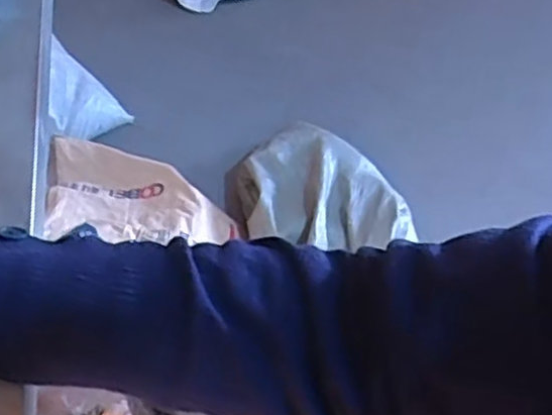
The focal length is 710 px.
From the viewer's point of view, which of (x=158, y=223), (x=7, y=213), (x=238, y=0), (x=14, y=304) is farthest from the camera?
(x=238, y=0)

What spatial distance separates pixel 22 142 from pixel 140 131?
1134 millimetres

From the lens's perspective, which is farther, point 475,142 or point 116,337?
point 475,142

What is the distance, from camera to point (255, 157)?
1.42m

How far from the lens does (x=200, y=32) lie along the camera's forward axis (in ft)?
5.85

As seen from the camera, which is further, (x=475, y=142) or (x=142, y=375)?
(x=475, y=142)

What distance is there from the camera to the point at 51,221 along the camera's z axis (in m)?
1.16

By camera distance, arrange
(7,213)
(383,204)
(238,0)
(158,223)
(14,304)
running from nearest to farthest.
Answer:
1. (14,304)
2. (7,213)
3. (158,223)
4. (383,204)
5. (238,0)

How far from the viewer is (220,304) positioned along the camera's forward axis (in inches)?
12.45

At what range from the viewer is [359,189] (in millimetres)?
1401

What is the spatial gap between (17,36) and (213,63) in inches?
54.17

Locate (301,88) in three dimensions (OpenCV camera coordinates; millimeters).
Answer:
(67, -318, 1877)

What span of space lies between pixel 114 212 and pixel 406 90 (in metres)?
1.00

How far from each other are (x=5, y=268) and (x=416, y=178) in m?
1.69

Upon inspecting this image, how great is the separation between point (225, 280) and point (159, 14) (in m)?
1.52

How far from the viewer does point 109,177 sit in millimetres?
1331

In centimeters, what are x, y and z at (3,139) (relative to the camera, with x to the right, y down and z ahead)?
(-15.8, -3.9, 39.4)

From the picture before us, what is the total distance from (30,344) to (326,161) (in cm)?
115.8

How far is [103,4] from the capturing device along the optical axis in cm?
164.8

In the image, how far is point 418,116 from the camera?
194.7 cm

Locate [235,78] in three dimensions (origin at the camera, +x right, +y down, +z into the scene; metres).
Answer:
(-0.105, -0.336, 1.813)

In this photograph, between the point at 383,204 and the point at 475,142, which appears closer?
the point at 383,204

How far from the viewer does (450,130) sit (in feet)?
6.42
